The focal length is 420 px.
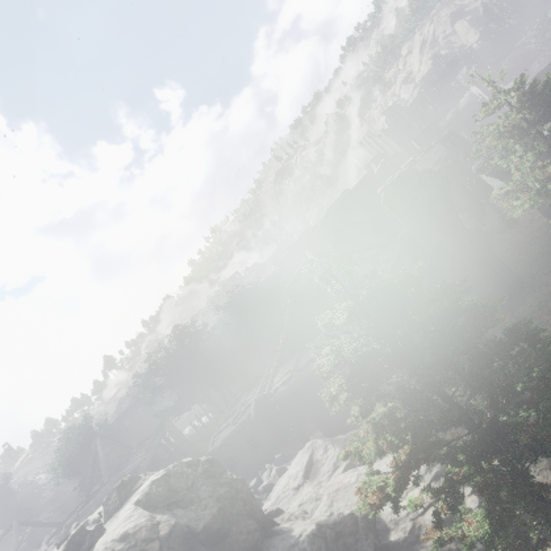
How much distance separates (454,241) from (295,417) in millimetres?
16560

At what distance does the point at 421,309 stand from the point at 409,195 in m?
16.9

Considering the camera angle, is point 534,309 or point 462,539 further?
point 534,309

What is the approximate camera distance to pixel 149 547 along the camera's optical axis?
10178 millimetres

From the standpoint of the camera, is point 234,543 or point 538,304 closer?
point 234,543

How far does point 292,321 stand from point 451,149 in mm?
41397

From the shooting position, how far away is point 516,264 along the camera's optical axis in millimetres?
26133

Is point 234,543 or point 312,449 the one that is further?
point 312,449

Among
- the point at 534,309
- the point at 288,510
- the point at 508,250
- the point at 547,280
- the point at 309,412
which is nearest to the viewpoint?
the point at 288,510

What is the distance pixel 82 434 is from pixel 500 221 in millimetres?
48035

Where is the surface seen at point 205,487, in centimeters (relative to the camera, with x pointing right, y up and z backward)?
(-216, -629, -1286)

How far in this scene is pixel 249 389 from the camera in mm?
38826

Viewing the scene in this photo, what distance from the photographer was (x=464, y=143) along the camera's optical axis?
5382 centimetres

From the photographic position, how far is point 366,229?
34.9 meters

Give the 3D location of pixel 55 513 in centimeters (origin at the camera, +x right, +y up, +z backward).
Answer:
(-2851, -3050, -5359)

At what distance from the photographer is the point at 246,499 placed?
13871 millimetres

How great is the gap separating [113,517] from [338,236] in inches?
1075

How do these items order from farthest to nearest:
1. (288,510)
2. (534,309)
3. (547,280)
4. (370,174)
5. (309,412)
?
(370,174) → (309,412) → (547,280) → (534,309) → (288,510)

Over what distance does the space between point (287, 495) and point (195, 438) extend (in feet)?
143

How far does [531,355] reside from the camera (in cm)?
721

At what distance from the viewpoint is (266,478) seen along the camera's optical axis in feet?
76.7

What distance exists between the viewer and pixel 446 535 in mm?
7747

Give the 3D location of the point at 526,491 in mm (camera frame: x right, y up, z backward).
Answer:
(3759, -3243, -7052)
